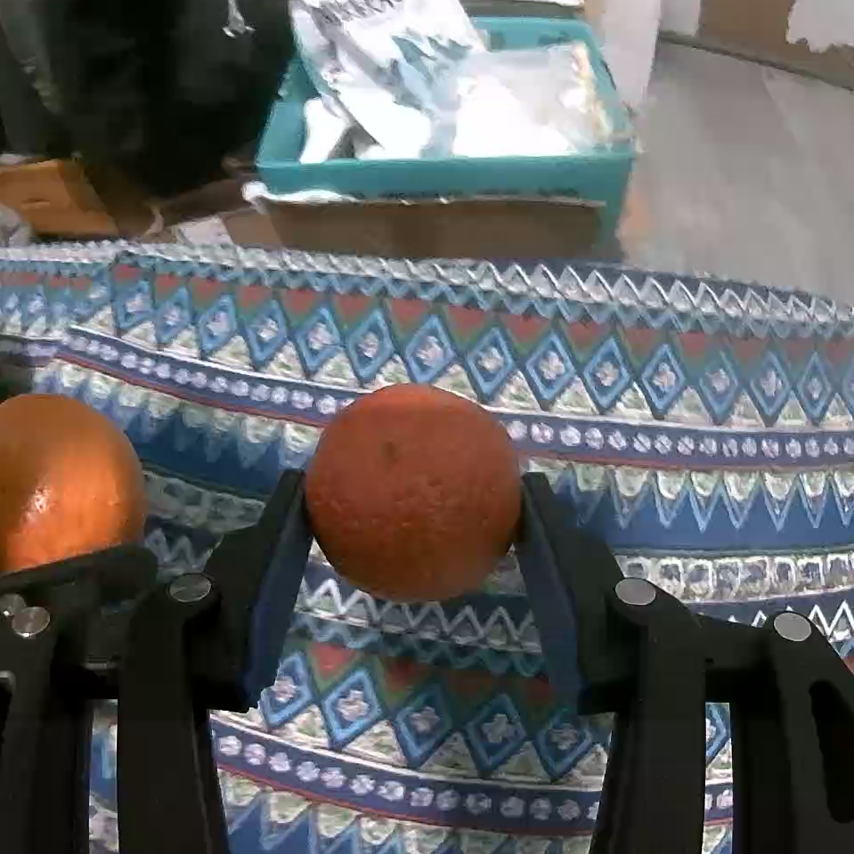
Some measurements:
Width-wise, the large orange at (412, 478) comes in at 4.2 centimetres.
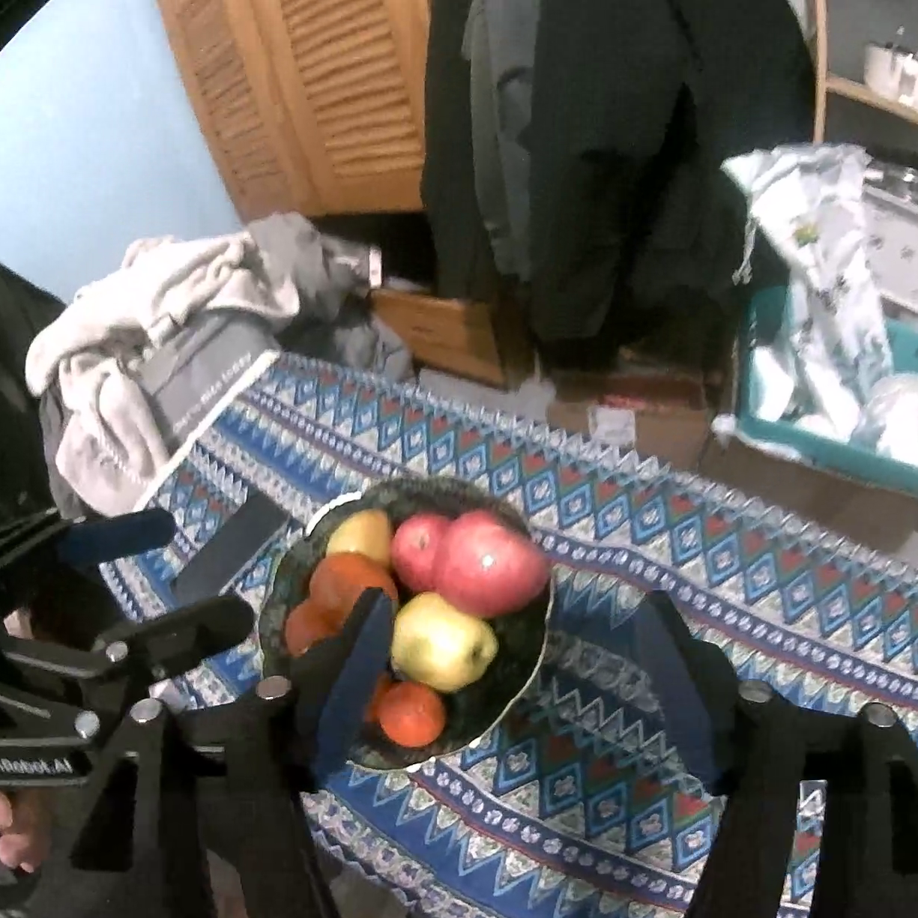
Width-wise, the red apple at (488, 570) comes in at 7.0 centimetres.
